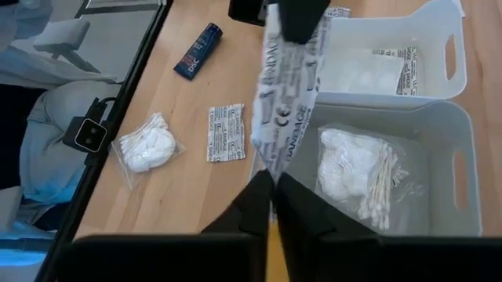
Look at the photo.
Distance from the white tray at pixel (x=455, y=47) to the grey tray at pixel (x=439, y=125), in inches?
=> 3.6 inches.
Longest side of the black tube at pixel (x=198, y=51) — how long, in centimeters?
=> 10.5 centimeters.
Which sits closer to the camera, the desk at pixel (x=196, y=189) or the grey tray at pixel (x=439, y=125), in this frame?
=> The grey tray.
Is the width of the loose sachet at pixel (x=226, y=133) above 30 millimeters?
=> Yep.
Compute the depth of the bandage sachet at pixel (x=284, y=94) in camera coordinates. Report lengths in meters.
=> 0.099 meters.
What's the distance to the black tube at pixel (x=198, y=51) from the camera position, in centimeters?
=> 43.3 centimeters.
